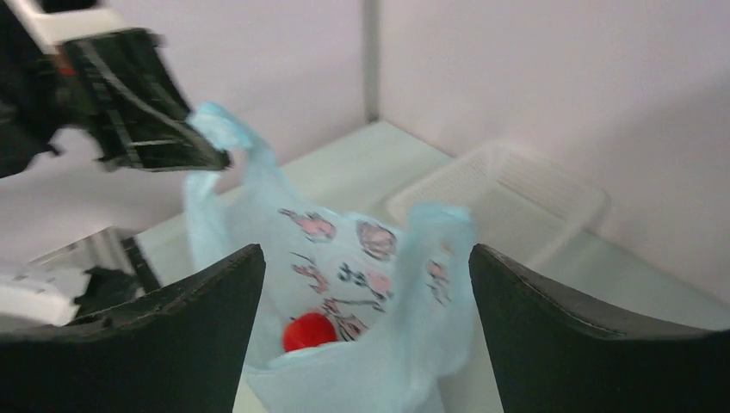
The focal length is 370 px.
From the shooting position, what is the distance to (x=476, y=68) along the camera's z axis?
787 millimetres

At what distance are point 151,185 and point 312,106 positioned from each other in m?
0.429

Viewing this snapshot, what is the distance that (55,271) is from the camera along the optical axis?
0.472 metres

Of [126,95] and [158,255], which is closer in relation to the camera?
[126,95]

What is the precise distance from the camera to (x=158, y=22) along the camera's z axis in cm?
65.6

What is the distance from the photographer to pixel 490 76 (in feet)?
2.529

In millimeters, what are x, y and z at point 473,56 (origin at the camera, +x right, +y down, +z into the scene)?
(222, -321, 780)

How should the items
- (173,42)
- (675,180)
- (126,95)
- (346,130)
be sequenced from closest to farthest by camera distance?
(126,95) < (675,180) < (173,42) < (346,130)

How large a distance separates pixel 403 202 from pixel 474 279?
54.3cm

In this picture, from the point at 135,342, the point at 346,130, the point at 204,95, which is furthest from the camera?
the point at 346,130

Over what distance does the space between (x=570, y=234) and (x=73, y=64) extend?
0.653 meters

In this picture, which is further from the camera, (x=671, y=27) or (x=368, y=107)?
(x=368, y=107)

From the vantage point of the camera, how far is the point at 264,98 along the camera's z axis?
2.851 feet

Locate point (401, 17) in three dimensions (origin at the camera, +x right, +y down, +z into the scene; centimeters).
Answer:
(8.0, -45.4, 87.8)

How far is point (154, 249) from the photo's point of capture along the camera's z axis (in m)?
0.734

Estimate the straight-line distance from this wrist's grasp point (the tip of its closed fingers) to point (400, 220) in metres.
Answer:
0.494

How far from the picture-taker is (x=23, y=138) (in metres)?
0.310

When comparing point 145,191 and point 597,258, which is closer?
point 597,258

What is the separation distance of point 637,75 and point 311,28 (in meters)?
0.654

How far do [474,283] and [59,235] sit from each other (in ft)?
2.906

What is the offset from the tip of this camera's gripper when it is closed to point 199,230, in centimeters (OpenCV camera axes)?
(-14.3, 0.2, 16.5)

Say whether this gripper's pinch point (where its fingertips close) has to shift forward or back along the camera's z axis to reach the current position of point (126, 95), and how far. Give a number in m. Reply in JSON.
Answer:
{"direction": "forward", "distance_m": 0.115}

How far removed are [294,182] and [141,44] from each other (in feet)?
1.992

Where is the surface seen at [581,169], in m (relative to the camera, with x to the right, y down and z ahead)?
(0.414, -0.076, 0.713)

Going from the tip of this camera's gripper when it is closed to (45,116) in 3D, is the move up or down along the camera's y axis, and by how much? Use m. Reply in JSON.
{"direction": "up", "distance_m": 0.098}

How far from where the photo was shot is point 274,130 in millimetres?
935

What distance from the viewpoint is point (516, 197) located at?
814 millimetres
